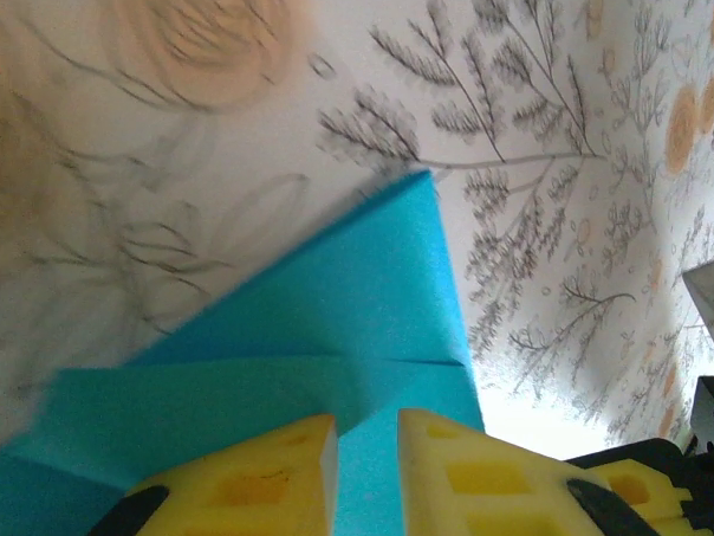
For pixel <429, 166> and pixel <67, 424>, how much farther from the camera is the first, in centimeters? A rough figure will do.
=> around 4 centimeters
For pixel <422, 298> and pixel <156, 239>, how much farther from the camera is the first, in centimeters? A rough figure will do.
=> around 4 centimeters
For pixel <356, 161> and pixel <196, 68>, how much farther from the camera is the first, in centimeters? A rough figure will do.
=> around 2 centimeters
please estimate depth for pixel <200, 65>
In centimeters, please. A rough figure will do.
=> around 6 centimeters
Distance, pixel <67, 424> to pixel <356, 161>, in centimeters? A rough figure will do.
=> around 6 centimeters
